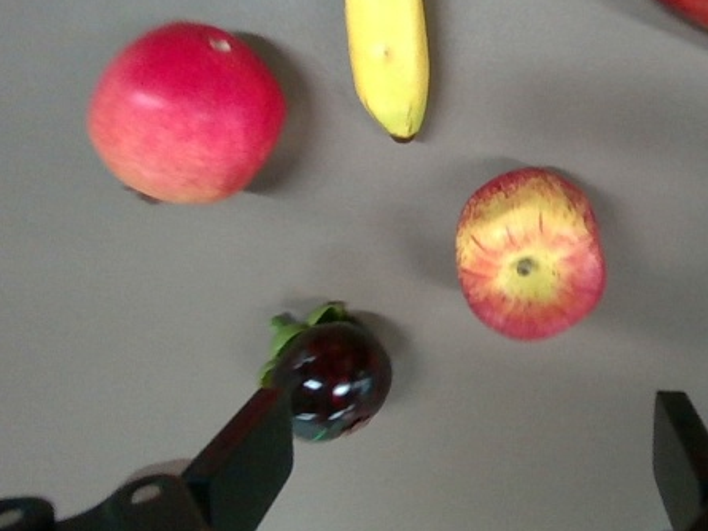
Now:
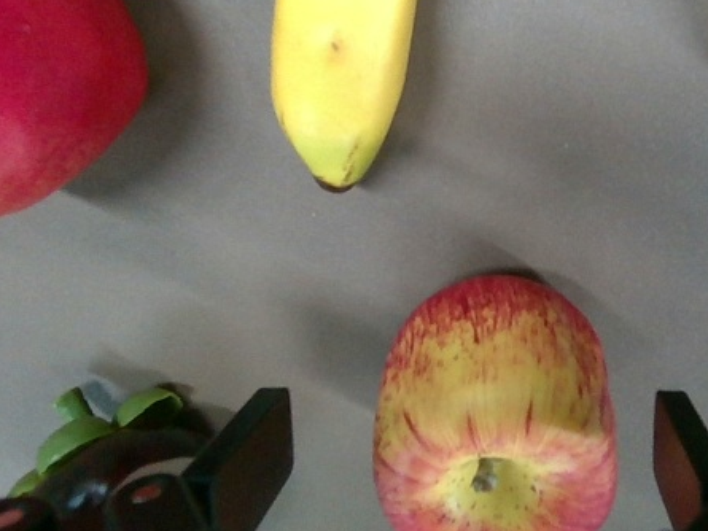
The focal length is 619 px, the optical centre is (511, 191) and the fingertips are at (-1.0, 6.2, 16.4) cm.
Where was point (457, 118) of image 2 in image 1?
[467, 86]
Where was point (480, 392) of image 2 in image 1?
[511, 215]
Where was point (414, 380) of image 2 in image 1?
[474, 221]
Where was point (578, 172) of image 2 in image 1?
[549, 97]
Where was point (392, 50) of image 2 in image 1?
[417, 47]
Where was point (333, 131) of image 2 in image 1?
[395, 102]
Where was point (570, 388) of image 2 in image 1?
[562, 206]
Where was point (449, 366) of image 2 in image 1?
[493, 210]
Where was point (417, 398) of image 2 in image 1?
[477, 227]
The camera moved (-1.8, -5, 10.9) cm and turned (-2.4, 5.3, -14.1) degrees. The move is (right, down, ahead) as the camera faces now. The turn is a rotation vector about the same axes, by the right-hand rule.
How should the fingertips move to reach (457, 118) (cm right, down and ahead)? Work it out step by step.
Match in image 1: (467, 86)
Lens distortion: small
Without the rotation = (467, 86) rotated by (2.4, -5.3, 14.1) degrees = (440, 43)
Parallax in y = 43 - 118 = -75 px
Pixels from centre = 43 - 191 = -148 px
Depth = (focal length * move down - pixels from centre * move ahead) / parallax = (619 * (-5) - (-148) * 10.9) / (-75) = (-3095 - (-1613.2)) / (-75) = -1481.8 / (-75) = 19.8 cm
Right of the camera = (x - centre x) * depth / focal length = (457 - 511) * 19.8 / 619 = -1.7 cm
Down from the camera = (y - centre y) * depth / focal length = (118 - 191) * 19.8 / 619 = -2.3 cm
Offset = (right, down, depth) - fingertips = (-1.7, -2.3, 19.8) - (-1.0, 6.2, 16.4) = (-0.7, -8.5, 3.4) cm
Between the fingers? no
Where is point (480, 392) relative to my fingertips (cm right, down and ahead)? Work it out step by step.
Match in image 1: (511, 215)
Lens distortion: small
Without the rotation = (511, 215) rotated by (2.4, -5.3, 14.1) degrees = (451, 182)
Parallax in y = 182 - 392 = -210 px
Pixels from centre = 182 - 191 = -9 px
Depth = (focal length * move down - pixels from centre * move ahead) / parallax = (619 * (-5) - (-9) * 10.9) / (-210) = (-3095 - (-98.1)) / (-210) = -2996.9 / (-210) = 14.3 cm
Right of the camera = (x - centre x) * depth / focal length = (480 - 511) * 14.3 / 619 = -0.7 cm
Down from the camera = (y - centre y) * depth / focal length = (392 - 191) * 14.3 / 619 = 4.6 cm
Offset = (right, down, depth) - fingertips = (-0.7, 4.6, 14.3) - (-1.0, 6.2, 16.4) = (0.3, -1.6, -2.1) cm
Between the fingers? maybe
